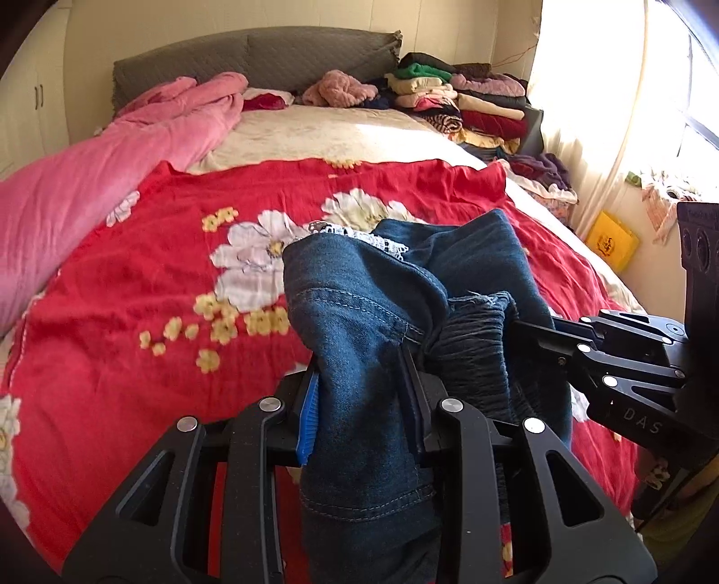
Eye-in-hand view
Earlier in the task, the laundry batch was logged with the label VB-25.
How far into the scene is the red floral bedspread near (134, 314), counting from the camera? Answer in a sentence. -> The depth of the red floral bedspread near (134, 314) is 20.7 centimeters.
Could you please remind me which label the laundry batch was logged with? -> The laundry batch was logged with the label VB-25.
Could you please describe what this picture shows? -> Black grippers are holding a piece of blue denim clothing over a bed with a red floral cover, with a pink quilt and a pile of folded clothes further back.
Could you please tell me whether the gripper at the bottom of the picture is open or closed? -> Partly open, around the denim.
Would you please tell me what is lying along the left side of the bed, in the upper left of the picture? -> It is a pink quilt or comforter.
